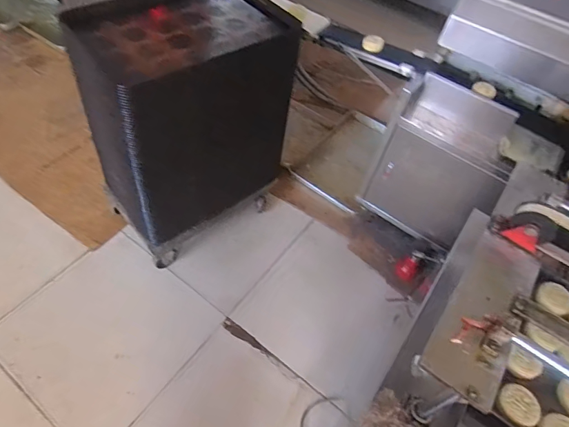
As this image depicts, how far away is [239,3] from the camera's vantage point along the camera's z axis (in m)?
1.274

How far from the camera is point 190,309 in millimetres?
1506

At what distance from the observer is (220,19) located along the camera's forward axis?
47.89 inches

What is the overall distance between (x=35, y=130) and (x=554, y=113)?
2273 millimetres

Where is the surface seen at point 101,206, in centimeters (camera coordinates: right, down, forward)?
(-77.3, -3.0, 169.1)

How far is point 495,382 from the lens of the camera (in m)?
0.617

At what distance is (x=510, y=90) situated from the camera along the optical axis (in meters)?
1.392

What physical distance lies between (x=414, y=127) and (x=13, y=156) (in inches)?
75.00

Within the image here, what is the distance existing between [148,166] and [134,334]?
618mm

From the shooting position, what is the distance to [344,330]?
1.580m

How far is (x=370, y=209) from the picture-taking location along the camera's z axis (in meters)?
1.732

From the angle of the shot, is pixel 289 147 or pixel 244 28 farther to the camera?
pixel 289 147

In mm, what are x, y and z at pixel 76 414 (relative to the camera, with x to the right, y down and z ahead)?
(-657, 632, 1283)

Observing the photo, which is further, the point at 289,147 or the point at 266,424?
the point at 289,147

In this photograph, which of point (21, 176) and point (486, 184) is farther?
point (21, 176)

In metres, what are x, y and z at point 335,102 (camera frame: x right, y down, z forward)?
(0.276, -0.603, 2.214)

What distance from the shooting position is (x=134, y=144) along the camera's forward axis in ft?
3.631

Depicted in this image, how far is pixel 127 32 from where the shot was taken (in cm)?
109.7

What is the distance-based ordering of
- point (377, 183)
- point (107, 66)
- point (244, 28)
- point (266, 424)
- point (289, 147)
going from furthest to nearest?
1. point (289, 147)
2. point (377, 183)
3. point (266, 424)
4. point (244, 28)
5. point (107, 66)

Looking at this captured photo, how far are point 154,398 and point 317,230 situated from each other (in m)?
0.915

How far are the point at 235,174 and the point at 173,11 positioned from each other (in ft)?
1.893

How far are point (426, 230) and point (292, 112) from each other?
2.995ft

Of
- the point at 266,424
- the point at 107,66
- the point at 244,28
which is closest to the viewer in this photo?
the point at 107,66
